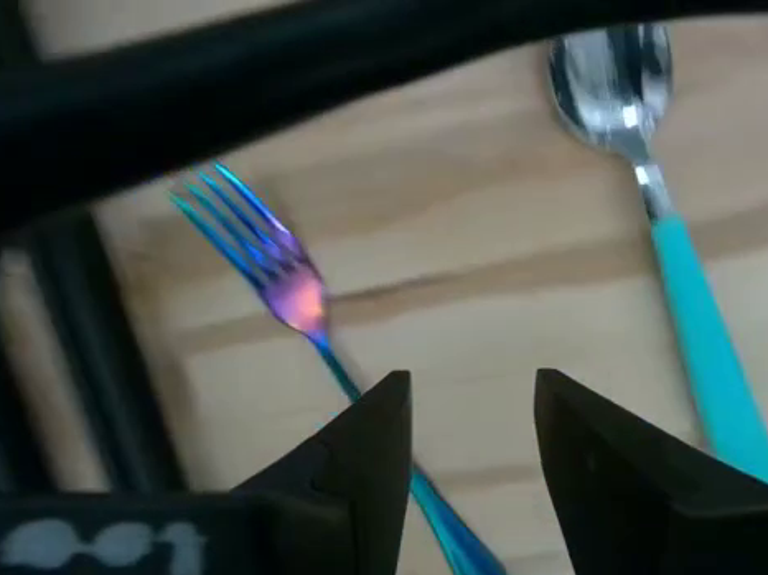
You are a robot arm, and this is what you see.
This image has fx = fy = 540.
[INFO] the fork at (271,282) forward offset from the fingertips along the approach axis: 4 inches
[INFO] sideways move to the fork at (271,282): left: 3 inches
